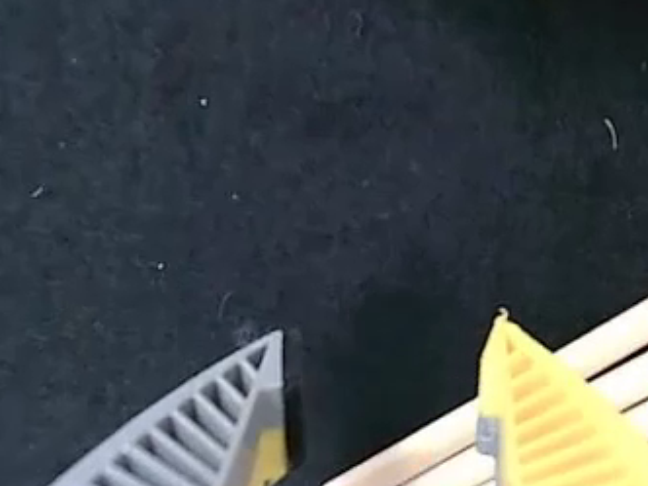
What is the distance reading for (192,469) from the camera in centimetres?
10.0

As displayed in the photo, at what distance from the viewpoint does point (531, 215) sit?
0.14 meters

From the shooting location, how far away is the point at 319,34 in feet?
0.48

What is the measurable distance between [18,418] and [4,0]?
71 mm

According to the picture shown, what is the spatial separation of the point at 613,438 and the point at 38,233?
0.316 feet

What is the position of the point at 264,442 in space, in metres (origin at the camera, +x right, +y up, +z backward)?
(-0.007, -0.025, -0.112)

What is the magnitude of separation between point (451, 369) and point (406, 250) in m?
0.02

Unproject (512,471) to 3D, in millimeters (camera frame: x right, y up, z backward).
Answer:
(21, -25, -98)

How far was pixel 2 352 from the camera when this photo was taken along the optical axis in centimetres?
14.8

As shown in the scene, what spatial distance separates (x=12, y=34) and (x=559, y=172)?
9.5cm

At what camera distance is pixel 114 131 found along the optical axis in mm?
149

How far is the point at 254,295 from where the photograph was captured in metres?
0.14

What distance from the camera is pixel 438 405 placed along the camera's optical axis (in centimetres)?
13.6

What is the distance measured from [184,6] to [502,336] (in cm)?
7.7

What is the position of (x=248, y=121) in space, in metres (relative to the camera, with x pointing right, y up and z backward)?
(-0.012, 0.020, -0.146)

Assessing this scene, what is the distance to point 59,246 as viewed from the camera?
0.486 ft

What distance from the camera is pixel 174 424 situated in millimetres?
108

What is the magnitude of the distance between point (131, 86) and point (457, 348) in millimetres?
69
